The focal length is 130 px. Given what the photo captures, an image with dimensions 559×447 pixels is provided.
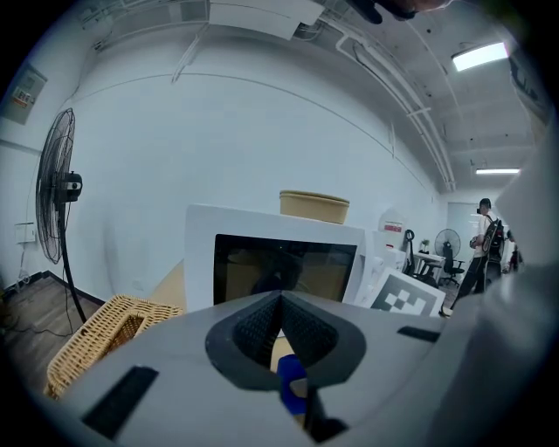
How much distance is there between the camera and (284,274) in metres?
0.213

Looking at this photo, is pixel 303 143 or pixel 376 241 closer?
pixel 376 241

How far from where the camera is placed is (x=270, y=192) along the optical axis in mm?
949

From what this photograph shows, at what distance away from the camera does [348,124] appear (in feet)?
3.960

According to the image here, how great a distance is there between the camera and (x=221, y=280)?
0.593ft

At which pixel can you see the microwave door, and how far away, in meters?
(284,267), 0.211 meters

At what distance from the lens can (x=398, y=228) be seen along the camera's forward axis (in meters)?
1.210

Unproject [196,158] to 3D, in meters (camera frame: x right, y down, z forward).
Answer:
(-0.572, -0.462, 0.768)

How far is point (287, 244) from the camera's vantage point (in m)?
0.206

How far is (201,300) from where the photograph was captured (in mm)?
172

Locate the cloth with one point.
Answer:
[292,384]

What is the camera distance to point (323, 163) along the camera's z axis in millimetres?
1095

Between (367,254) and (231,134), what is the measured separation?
1085 millimetres

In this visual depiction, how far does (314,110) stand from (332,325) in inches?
62.91

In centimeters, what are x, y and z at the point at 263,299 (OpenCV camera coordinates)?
(-1.3, 5.7, 9.4)

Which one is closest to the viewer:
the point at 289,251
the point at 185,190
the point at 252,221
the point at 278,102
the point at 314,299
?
the point at 314,299

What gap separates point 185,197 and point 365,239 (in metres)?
0.980

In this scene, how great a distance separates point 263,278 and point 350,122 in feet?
6.142

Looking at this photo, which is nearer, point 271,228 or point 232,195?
point 271,228
